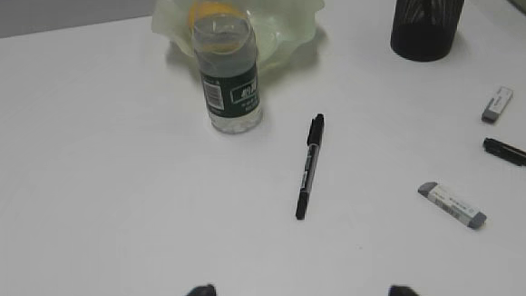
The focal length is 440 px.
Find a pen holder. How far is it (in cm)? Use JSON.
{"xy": [426, 19], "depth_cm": 52.2}
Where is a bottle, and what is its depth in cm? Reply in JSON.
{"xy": [222, 33], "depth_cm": 41.1}
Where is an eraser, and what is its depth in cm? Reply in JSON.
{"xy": [502, 96], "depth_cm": 49.4}
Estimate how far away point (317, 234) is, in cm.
40.7
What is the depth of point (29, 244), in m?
0.413
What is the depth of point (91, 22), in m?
0.640
